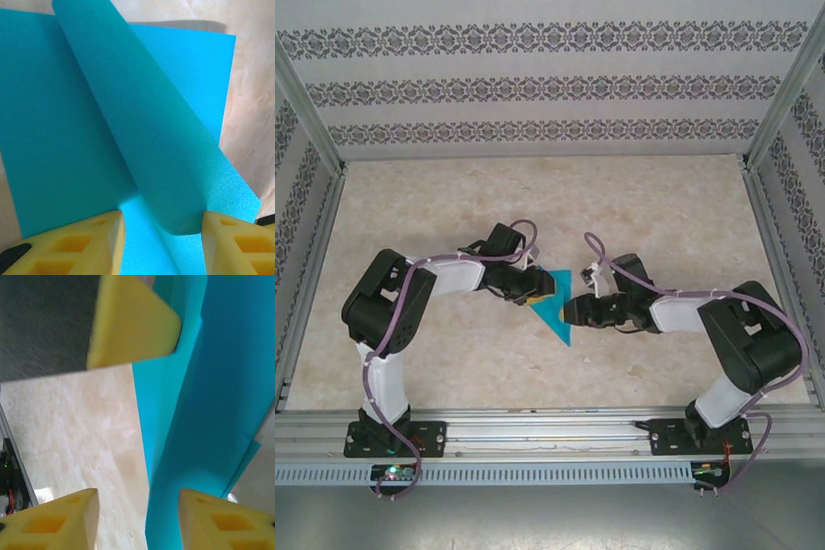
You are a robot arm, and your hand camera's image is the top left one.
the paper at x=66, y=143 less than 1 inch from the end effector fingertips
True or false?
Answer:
False.
